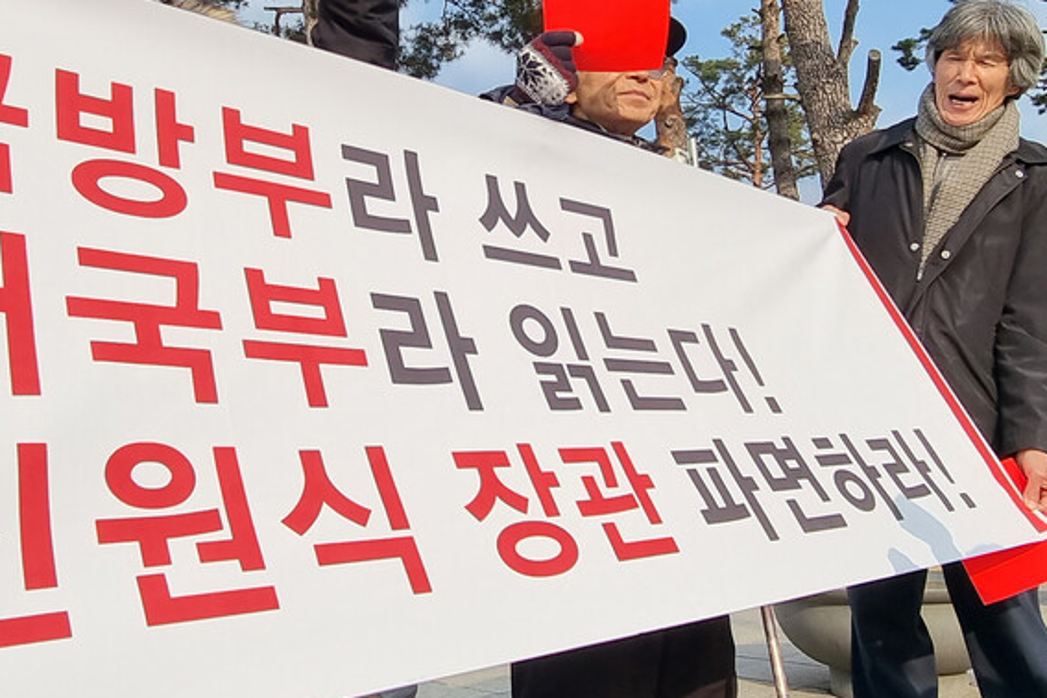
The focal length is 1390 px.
Looking at this photo, what's the depth of the red card held up at pixel 1018,560? Use feet. No need to be exact. Answer: Around 7 ft
Measure how much further back the surface at 1033,397 is relative to the surface at 63,569. Use feet. No need to be exact. Answer: Around 3 ft
Give me the range from the camera to the gray scarf at pixel 957,163. Use feet. No need to be exact. Answer: Around 8 ft
distance camera the surface at 314,529
Use feet. No need to be exact. Answer: Around 5 ft
How far is the surface at 74,362 from where the picture was taken? Use feet. No need to be exact. Answer: Around 4 ft
